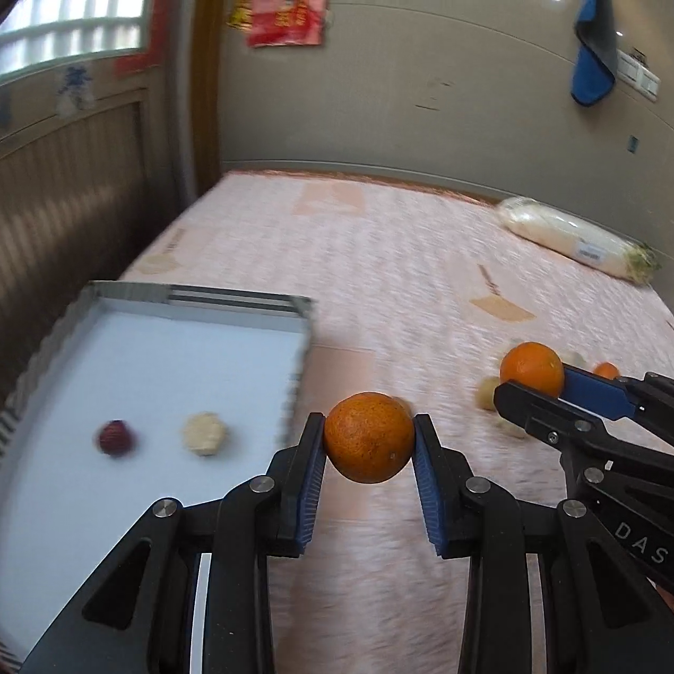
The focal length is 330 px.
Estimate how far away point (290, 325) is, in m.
0.251
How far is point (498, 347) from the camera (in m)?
0.281
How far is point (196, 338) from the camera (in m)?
0.240
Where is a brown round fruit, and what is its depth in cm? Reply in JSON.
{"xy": [370, 434], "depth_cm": 10.1}
